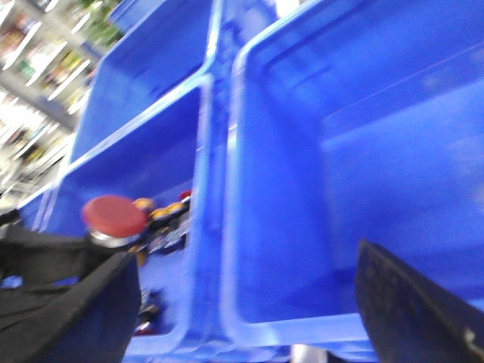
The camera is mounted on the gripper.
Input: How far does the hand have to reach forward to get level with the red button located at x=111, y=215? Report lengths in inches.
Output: 4.4 in
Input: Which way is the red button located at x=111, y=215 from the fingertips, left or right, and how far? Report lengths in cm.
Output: left: 8.3 cm
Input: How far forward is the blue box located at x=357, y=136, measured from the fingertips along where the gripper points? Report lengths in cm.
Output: 34.1 cm
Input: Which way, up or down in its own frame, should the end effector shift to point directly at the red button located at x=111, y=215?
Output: down
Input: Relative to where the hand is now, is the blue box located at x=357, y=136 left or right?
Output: right
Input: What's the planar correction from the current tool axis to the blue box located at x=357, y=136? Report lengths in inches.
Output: right: 5.6 in; down: 1.8 in
